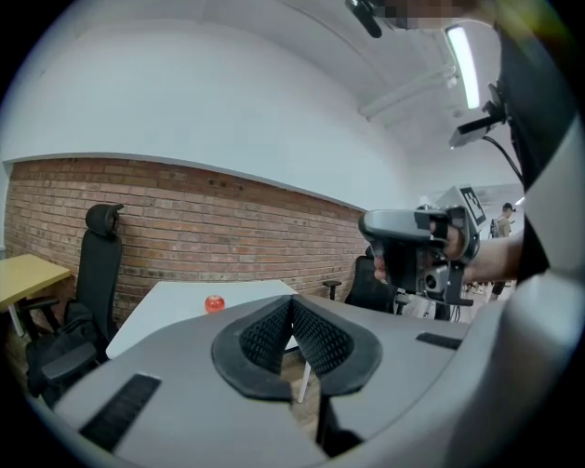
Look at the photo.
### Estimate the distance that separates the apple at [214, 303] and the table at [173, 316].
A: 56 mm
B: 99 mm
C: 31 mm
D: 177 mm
D: 177 mm

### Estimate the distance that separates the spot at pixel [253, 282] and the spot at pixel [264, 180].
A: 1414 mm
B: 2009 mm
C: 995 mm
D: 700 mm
D: 700 mm

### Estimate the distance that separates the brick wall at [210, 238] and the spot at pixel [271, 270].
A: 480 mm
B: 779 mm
A: 480 mm

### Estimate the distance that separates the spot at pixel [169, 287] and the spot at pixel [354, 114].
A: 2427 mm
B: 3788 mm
A: 2427 mm

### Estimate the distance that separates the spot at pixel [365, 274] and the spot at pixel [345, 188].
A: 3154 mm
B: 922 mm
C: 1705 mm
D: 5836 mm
B: 922 mm

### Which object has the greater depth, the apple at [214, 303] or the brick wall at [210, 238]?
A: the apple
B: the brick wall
B: the brick wall

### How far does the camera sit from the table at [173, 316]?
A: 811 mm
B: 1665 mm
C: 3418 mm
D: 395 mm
D: 395 mm

